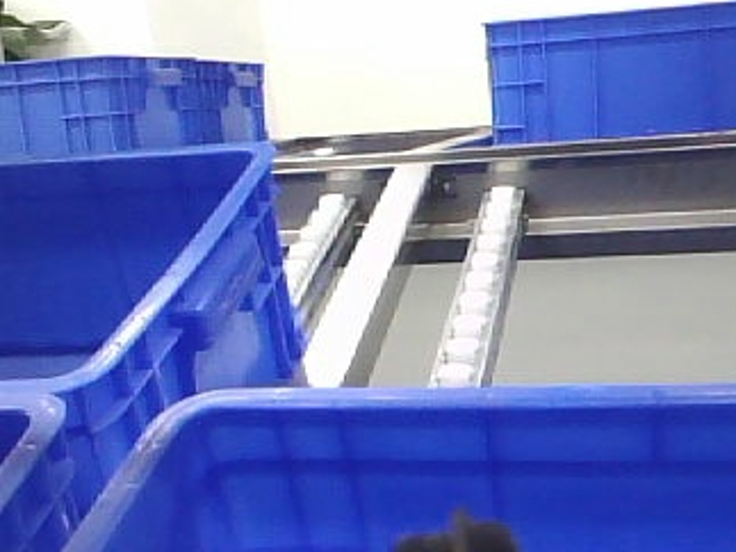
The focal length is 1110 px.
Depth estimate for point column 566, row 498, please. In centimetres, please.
46.7cm
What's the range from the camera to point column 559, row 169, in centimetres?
106.9cm
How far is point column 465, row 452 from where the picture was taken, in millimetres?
468mm
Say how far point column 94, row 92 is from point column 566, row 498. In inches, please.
49.0in
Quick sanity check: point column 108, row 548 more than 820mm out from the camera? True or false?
False
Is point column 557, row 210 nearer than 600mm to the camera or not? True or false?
False
